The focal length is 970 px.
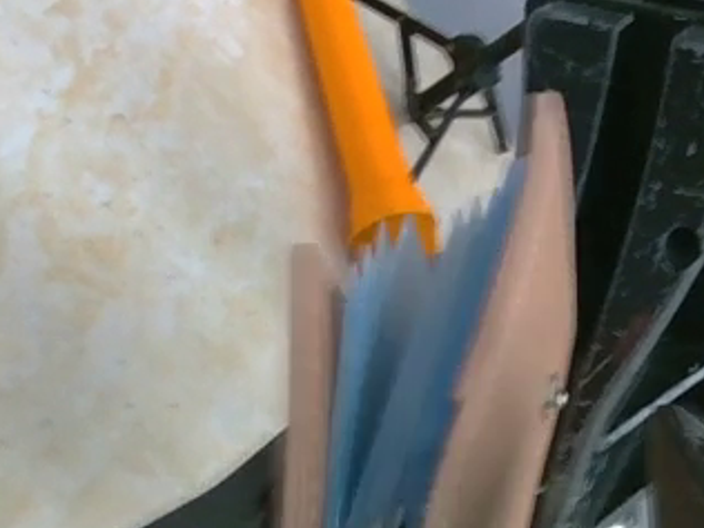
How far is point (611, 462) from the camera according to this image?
8.37 inches

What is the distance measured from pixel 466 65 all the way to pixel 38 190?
292 mm

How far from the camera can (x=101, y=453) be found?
385 millimetres

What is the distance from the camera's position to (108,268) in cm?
42.8

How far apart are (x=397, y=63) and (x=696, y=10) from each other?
17.87 inches

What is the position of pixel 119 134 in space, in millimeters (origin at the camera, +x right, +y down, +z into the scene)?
(-105, -59, 467)

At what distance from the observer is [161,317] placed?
435 mm

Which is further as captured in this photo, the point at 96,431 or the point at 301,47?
the point at 301,47

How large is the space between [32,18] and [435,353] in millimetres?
406

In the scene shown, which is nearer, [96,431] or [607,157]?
[607,157]

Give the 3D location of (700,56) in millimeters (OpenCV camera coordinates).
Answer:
(69, -41, 184)

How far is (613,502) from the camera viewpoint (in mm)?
222

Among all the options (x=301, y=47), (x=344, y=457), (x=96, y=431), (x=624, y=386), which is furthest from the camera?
(x=301, y=47)

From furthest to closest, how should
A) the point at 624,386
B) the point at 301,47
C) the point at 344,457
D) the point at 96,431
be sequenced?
the point at 301,47 → the point at 96,431 → the point at 624,386 → the point at 344,457

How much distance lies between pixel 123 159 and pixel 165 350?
94mm

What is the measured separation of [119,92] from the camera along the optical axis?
18.89 inches

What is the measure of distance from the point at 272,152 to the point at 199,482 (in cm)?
19.9

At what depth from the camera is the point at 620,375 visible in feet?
0.63

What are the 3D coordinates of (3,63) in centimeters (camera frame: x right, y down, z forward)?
(-14.6, -8.5, 43.9)

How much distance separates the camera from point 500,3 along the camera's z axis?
0.75 m

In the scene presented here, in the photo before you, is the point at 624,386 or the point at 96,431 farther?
the point at 96,431

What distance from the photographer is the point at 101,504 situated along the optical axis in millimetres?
375

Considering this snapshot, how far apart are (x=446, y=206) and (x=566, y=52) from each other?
442mm
